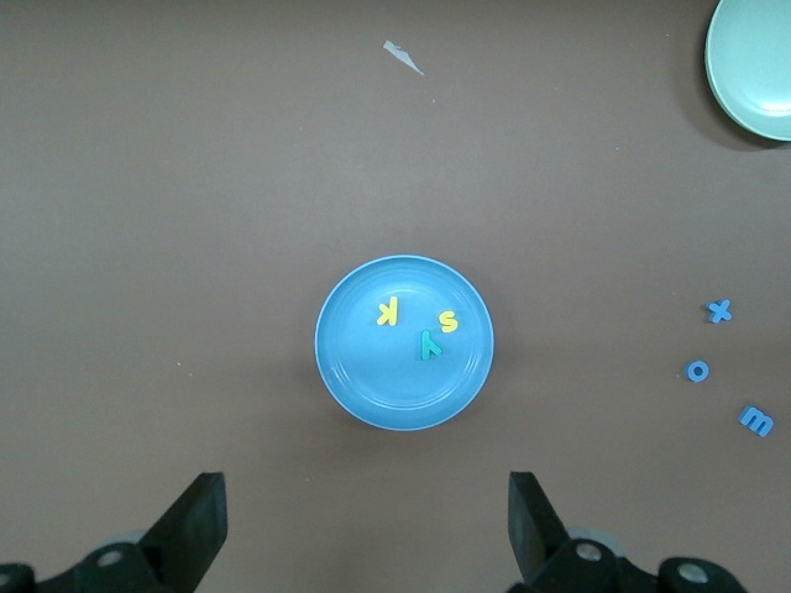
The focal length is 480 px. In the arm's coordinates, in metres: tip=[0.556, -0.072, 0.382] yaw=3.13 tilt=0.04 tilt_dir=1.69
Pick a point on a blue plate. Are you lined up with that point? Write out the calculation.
Blue plate: pixel (404, 334)
Where the gripper would land: (389, 315)
Error right in the picture ≈ 0.017 m
Error up in the picture ≈ -0.022 m
Picture right, in the arm's axes = (cos(yaw), sin(yaw)) = (cos(3.13), sin(3.13)) = (-1.000, 0.012)
Picture up, in the arm's axes = (-sin(yaw), cos(yaw)) = (-0.012, -1.000)
Move = error right × picture right + error up × picture up = 0.017 × (-1.000, 0.012) + (-0.022) × (-0.012, -1.000) = (-0.017, 0.022) m
Goal = tip + move = (0.556, -0.072) + (-0.017, 0.022) = (0.539, -0.050) m
Distance to move = √((-0.017)² + 0.022²) = 0.028 m
Lined up (within 0.02 m)? 0.028 ≥ 0.02, so no
